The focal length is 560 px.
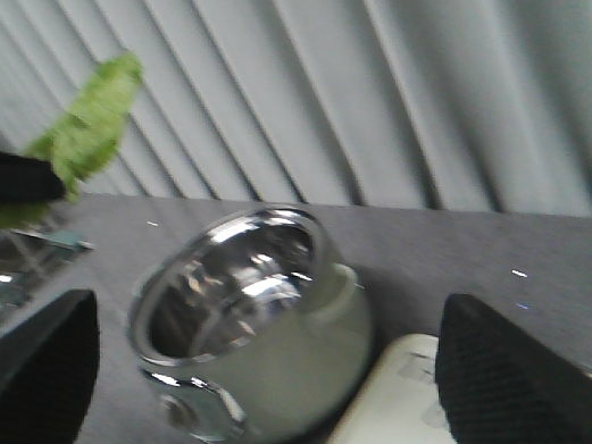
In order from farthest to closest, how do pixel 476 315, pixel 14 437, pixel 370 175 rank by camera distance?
pixel 370 175 > pixel 476 315 > pixel 14 437

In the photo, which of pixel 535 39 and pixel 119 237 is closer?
pixel 535 39

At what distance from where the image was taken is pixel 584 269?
2.003ft

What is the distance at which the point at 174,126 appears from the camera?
1053 millimetres

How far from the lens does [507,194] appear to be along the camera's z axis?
0.718 m

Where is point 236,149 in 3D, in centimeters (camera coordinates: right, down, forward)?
(-10.4, -12.8, 98.2)

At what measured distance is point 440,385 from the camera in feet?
0.421

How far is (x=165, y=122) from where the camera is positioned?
43.07 inches

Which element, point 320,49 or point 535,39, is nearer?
point 535,39

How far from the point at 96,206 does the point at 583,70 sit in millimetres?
1255

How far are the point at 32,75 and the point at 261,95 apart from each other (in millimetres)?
705

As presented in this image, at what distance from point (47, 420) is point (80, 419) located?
15mm

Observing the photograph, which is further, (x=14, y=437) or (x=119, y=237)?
(x=119, y=237)

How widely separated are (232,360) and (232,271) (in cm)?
20.4

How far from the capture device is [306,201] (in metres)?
0.971

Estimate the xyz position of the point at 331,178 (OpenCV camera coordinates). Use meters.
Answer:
(0.055, -0.067, 0.879)

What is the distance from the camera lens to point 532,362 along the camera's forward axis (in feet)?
0.302

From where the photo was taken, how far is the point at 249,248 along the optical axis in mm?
685

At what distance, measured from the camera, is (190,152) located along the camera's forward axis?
3.566ft

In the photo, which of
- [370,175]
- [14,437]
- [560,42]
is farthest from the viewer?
[370,175]

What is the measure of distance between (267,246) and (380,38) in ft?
0.916

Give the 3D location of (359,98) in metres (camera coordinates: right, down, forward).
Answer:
(0.084, -0.164, 0.742)

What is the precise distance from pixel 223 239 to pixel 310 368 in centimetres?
22.3
